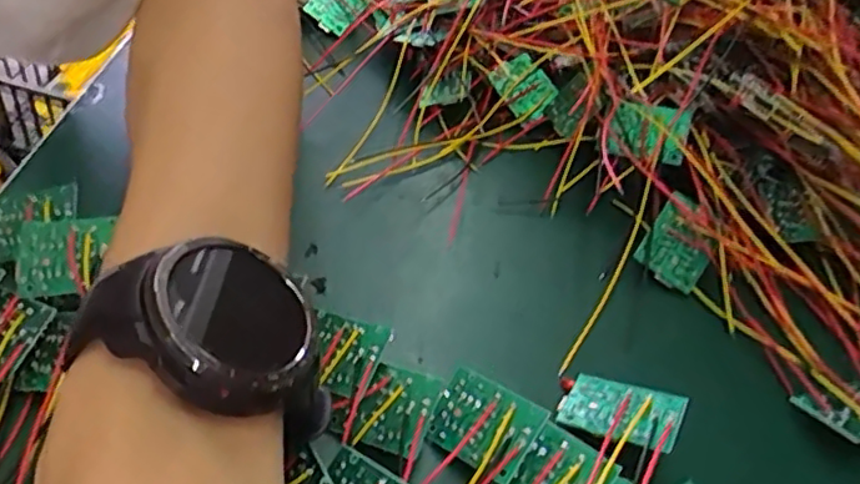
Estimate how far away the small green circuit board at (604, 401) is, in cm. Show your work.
Edges: (562, 397), (680, 428)
Real span ~ 4.0 cm
Span in pixels = sqrt((680 - 562)**2 + (428 - 397)**2) = 122 px
Focal length ~ 720 px
Distance from the camera = focal length * real span / span in pixels = 720 * 4.0 / 122 = 23.6 cm
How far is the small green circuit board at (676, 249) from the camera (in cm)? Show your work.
Edges: (695, 204), (651, 274)
Real span ~ 3.4 cm
Span in pixels = sqrt((695 - 651)**2 + (274 - 204)**2) = 83 px
Distance from the camera = focal length * real span / span in pixels = 720 * 3.4 / 83 = 29.5 cm
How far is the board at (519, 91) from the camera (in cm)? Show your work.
Edges: (501, 62), (542, 117)
Real span ~ 3.4 cm
Span in pixels = sqrt((542 - 501)**2 + (117 - 62)**2) = 69 px
Distance from the camera = focal length * real span / span in pixels = 720 * 3.4 / 69 = 35.5 cm
